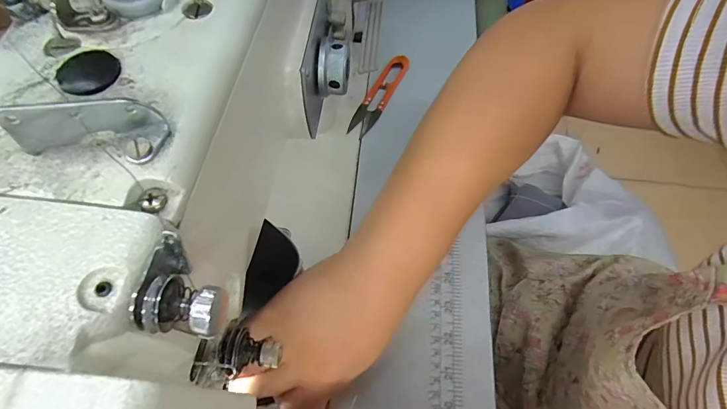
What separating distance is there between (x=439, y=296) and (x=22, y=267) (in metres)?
0.29

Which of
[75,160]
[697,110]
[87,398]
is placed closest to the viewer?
[87,398]

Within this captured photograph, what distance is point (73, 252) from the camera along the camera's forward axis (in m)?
0.11

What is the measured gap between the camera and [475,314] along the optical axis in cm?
32.7

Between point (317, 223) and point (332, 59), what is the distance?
0.16 m

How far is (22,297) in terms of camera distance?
10.5 cm

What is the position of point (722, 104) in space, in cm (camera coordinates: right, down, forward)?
(19.0, -5.3, 20.8)

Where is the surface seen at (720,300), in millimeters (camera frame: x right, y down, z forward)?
(201, 54, 221)

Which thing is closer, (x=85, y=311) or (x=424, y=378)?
(x=85, y=311)

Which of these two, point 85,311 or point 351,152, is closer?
point 85,311

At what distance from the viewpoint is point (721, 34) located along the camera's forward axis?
196 mm

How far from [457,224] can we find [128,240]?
0.626 feet

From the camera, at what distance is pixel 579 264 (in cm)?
50.7

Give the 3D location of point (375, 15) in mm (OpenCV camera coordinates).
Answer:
(12, -186, 388)

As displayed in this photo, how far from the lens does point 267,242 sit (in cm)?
25.6

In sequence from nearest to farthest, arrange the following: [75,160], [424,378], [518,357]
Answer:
1. [75,160]
2. [424,378]
3. [518,357]

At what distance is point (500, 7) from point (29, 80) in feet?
1.96

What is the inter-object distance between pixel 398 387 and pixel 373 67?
0.902 ft

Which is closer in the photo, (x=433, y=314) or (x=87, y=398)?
(x=87, y=398)

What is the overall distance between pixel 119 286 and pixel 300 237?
255mm

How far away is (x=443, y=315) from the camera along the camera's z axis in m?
0.33

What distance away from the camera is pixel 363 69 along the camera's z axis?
0.36 m

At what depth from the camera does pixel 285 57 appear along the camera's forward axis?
0.23 metres
